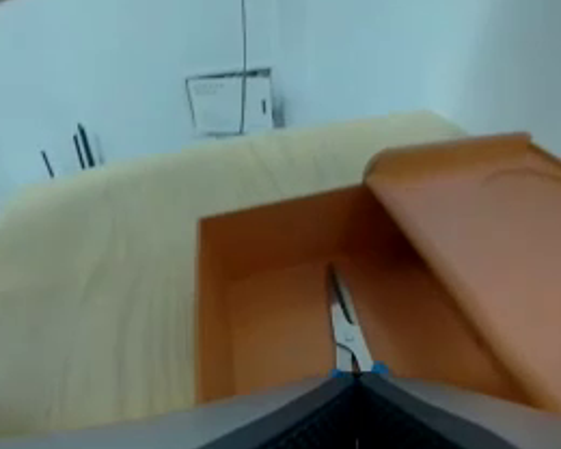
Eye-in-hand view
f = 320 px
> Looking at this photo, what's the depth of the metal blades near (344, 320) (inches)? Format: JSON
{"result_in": 7.2}
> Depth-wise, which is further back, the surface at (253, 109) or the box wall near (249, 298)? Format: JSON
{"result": "surface at (253, 109)"}
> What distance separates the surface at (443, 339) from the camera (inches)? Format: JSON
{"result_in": 6.5}
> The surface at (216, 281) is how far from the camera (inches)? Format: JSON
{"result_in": 7.7}
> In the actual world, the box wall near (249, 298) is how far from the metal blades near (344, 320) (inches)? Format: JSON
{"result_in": 2.5}
